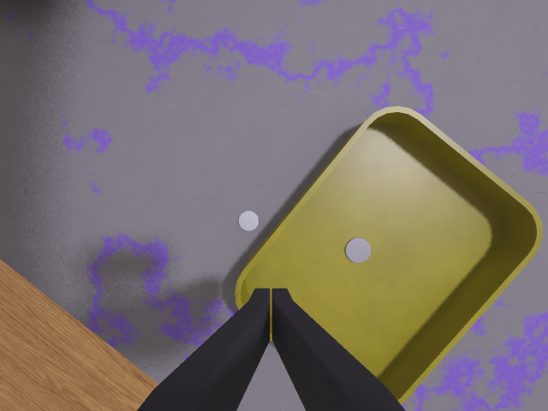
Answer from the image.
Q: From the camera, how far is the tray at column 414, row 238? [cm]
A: 25.9 cm
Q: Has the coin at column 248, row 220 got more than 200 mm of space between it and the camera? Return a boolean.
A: True
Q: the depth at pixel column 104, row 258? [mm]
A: 272 mm
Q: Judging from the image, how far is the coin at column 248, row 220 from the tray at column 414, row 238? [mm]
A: 157 mm
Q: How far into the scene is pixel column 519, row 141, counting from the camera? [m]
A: 0.255 m
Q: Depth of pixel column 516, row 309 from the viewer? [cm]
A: 26.2 cm
